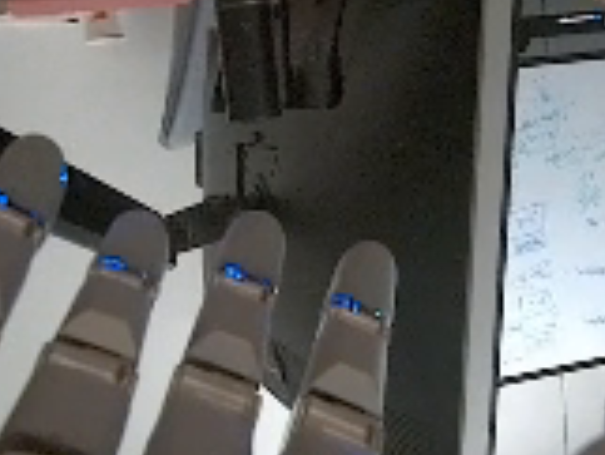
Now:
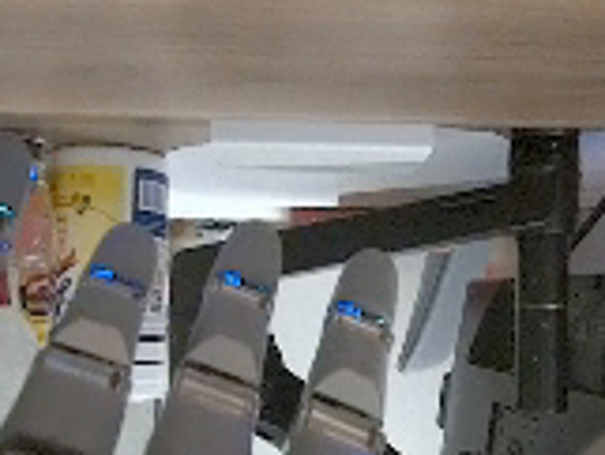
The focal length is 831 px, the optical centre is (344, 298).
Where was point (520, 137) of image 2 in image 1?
out of view
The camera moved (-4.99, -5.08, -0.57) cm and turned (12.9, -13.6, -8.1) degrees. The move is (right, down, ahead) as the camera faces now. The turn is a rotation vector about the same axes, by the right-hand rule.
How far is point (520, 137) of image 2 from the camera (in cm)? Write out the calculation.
Match in image 1: out of view, so can't triangulate
Depth ≈ 53.8 cm
